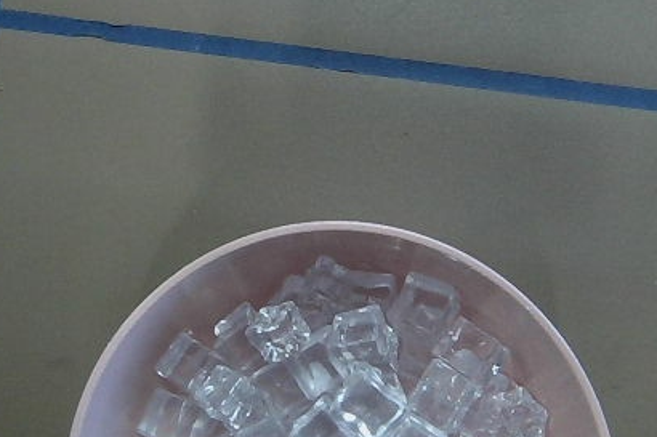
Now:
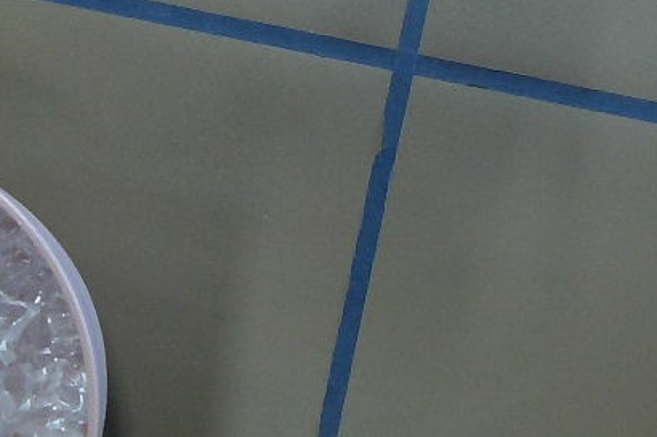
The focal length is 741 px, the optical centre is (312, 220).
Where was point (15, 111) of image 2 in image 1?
[390, 191]
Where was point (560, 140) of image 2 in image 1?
out of view
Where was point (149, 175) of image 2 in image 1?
[530, 247]
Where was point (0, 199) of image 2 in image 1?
[500, 288]
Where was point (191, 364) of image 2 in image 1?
out of view
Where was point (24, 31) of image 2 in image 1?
[395, 112]
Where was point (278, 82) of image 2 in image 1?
out of view
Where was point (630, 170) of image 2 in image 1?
out of view
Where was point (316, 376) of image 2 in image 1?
out of view
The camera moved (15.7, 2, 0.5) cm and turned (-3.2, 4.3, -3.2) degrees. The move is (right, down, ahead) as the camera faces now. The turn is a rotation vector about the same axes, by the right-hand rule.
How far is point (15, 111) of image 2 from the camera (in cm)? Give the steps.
In image 1: (390, 191)
Lens distortion: small
Without the rotation = (390, 191) rotated by (3.2, -4.3, 3.2) degrees = (337, 153)
Parallax in x = 337 − 15 = 322 px
Pixels from centre = 337 − 312 = 25 px
Depth = (focal length × move right − pixels from centre × move ahead) ÷ parallax = (741 × 15.7 − 25 × 0.5) ÷ 322 = (11633.7 − 12.5) ÷ 322 = 11621.2 ÷ 322 = 36.1 cm
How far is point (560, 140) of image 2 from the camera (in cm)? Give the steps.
In image 1: out of view, so can't triangulate
Depth ≈ 35.6 cm
